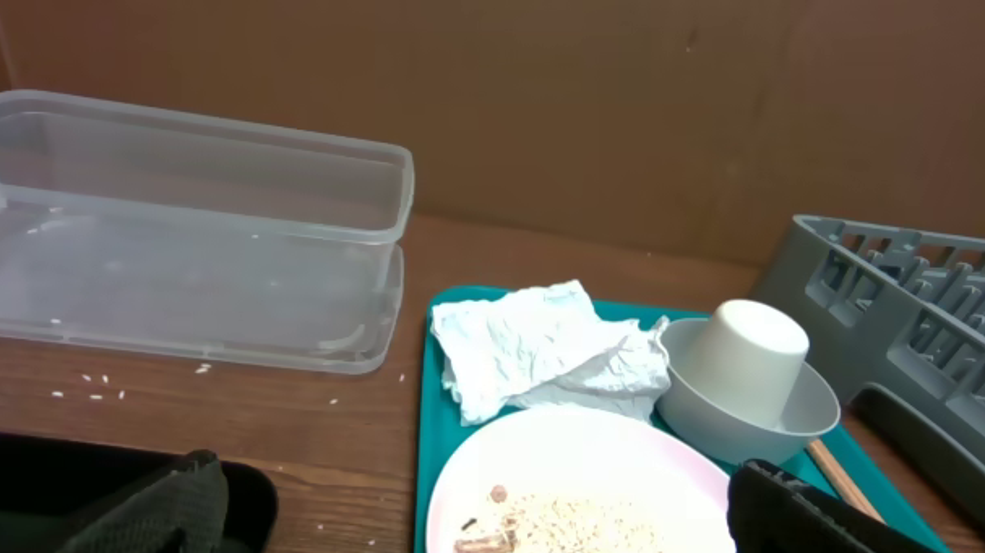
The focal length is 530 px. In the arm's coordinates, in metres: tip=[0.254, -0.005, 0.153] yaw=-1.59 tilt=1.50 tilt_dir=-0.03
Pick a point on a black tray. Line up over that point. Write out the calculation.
Black tray: at (33, 479)
Where the gripper would land: below the image
Offset right in the image ≈ -0.170 m
Offset up in the image ≈ 0.088 m
Image right, in the arm's axes = (cos(yaw), sin(yaw)) = (cos(-1.59), sin(-1.59)) = (-0.019, -1.000)
Image up, in the arm's axes = (-sin(yaw), cos(yaw)) = (1.000, -0.019)
Move = offset right * image right + offset up * image up = -0.170 * (-0.019, -1.000) + 0.088 * (1.000, -0.019) = (0.091, 0.168) m
Goal = tip + move = (0.254, -0.005) + (0.091, 0.168) = (0.345, 0.163) m
Distance to move = sqrt(0.091^2 + 0.168^2) = 0.191 m
Lined up before moving (within 0.02 m)? 0.191 >= 0.02, so no
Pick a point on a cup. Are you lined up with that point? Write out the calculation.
Cup: at (740, 364)
Where the gripper would land: below the image
Offset right in the image ≈ 0.180 m
Offset up in the image ≈ 0.192 m
Image right, in the arm's axes = (cos(yaw), sin(yaw)) = (cos(-1.59), sin(-1.59)) = (-0.019, -1.000)
Image up, in the arm's axes = (-sin(yaw), cos(yaw)) = (1.000, -0.019)
Move = offset right * image right + offset up * image up = 0.180 * (-0.019, -1.000) + 0.192 * (1.000, -0.019) = (0.189, -0.184) m
Goal = tip + move = (0.254, -0.005) + (0.189, -0.184) = (0.443, -0.189) m
Distance to move = sqrt(0.189^2 + (-0.184)^2) = 0.264 m
Lined up (within 0.02 m)? 0.264 >= 0.02, so no
